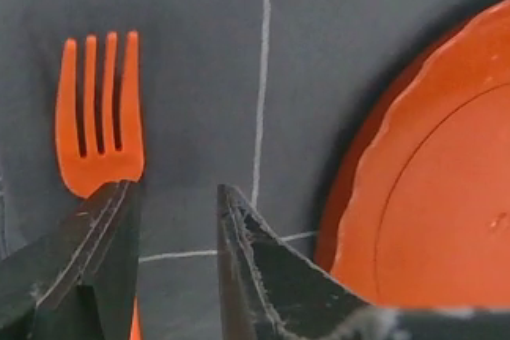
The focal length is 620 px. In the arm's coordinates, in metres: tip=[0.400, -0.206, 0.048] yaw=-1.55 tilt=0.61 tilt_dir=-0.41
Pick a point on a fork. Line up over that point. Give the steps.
Fork: at (95, 159)
Spot straight below the gripper: (155, 156)
Gap right in the image: about -0.017 m
Gap up in the image: about 0.002 m
Image right, in the arm's axes = (cos(yaw), sin(yaw)) = (cos(-1.55), sin(-1.55)) = (0.021, -1.000)
Image up, in the arm's axes = (-sin(yaw), cos(yaw)) = (1.000, 0.021)
Move = gap right * image right + gap up * image up = -0.017 * (0.021, -1.000) + 0.002 * (1.000, 0.021) = (0.002, 0.017) m
Target = tip + move = (0.400, -0.206) + (0.002, 0.017) = (0.402, -0.189) m
Distance to move = sqrt(0.002^2 + 0.017^2) = 0.017 m
Lined up before moving (within 0.02 m)? 0.017 < 0.02, so yes
